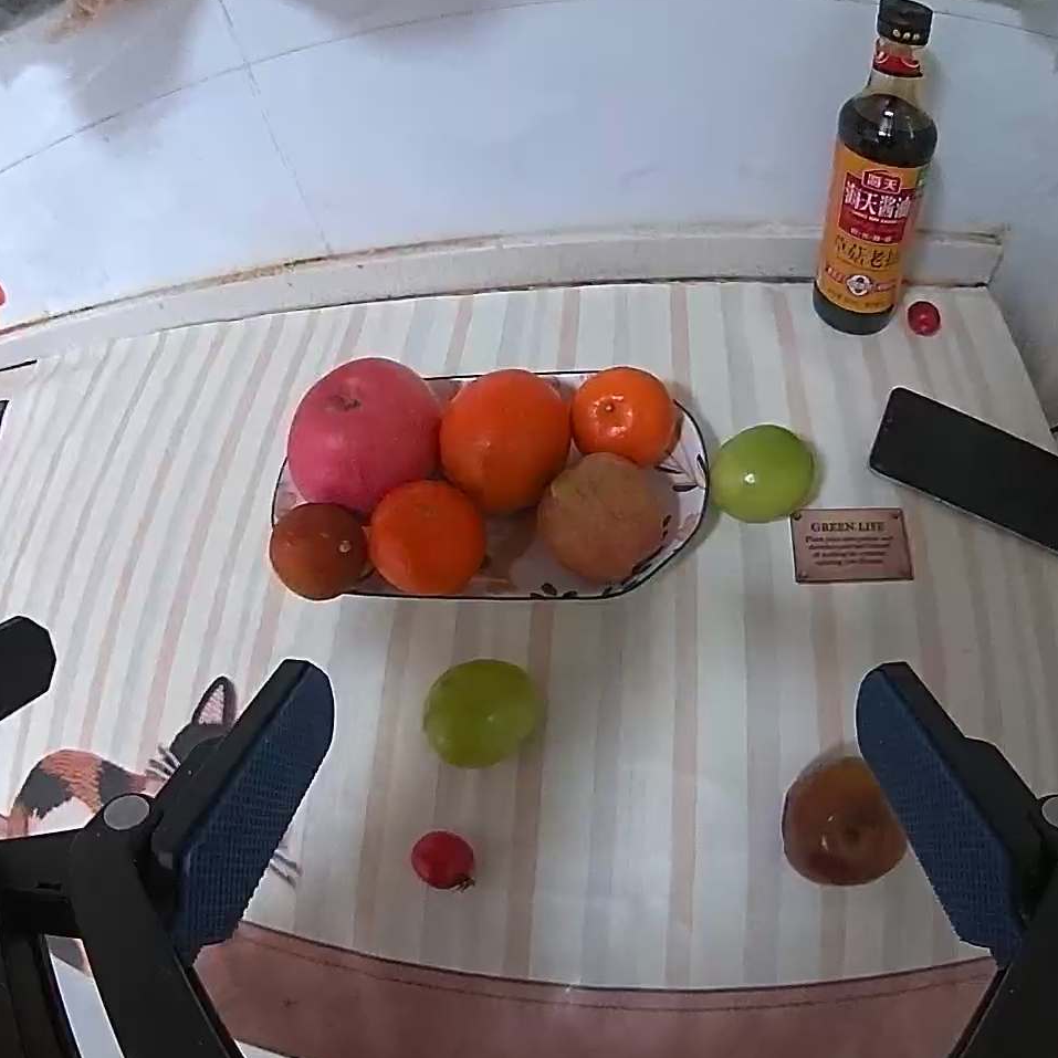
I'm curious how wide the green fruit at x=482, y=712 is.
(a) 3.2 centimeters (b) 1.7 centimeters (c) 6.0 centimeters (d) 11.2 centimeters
c
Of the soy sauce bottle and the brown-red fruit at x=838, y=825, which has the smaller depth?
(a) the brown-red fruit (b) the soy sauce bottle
a
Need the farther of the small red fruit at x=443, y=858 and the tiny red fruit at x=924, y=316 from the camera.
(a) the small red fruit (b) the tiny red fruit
b
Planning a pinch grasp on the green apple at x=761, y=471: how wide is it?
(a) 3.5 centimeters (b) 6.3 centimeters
b
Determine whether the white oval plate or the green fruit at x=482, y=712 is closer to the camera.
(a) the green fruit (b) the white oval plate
a
